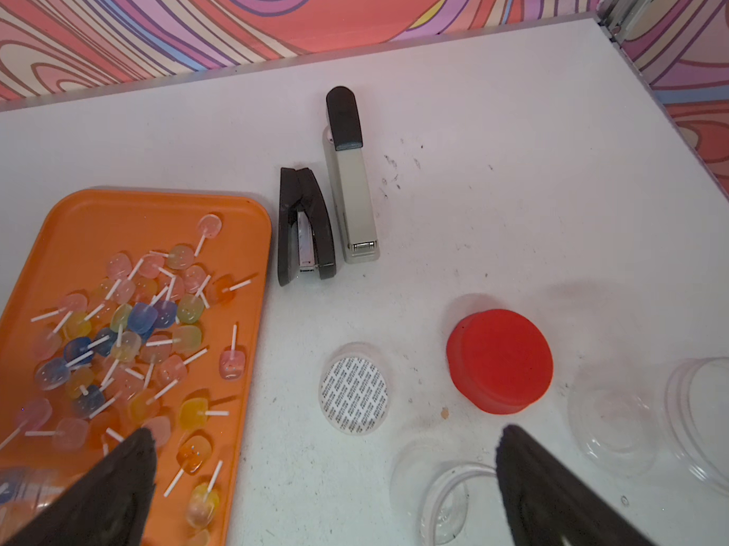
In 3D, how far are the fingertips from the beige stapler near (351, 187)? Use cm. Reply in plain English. Straight-line range from the fingertips to the beige stapler near (351, 187): 23.5 centimetres.
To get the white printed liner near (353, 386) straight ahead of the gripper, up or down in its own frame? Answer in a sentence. In the gripper frame, the vertical direction toward the white printed liner near (353, 386) is down.
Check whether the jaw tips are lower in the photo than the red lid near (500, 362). Yes.
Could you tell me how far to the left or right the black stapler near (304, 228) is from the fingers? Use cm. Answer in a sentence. With respect to the gripper tips, the lateral displacement of the black stapler near (304, 228) is 2.5 centimetres left.
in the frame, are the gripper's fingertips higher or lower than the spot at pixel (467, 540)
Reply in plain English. In the frame, the gripper's fingertips appear higher than the spot at pixel (467, 540).
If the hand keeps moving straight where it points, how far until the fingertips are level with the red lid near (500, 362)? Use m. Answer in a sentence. Looking down the gripper's axis, the fingertips are behind the red lid near (500, 362) by 0.133 metres.
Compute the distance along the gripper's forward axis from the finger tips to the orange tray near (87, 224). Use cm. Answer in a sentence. The fingertips would draw level with the orange tray near (87, 224) after a forward move of 25.5 centimetres.
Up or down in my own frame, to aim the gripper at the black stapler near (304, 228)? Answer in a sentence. To aim directly at the black stapler near (304, 228), the end effector must shift, in its own frame, down.
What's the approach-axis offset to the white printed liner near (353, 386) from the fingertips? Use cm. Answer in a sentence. The approach-axis offset between the TCP and the white printed liner near (353, 386) is 14.2 centimetres.
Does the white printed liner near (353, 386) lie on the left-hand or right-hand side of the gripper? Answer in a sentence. Horizontally, the white printed liner near (353, 386) is offset from the gripper to the right.
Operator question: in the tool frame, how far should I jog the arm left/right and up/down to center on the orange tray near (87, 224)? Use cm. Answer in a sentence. The alignment correction needed for the orange tray near (87, 224) in gripper coordinates is 24.0 centimetres left and 5.1 centimetres down.
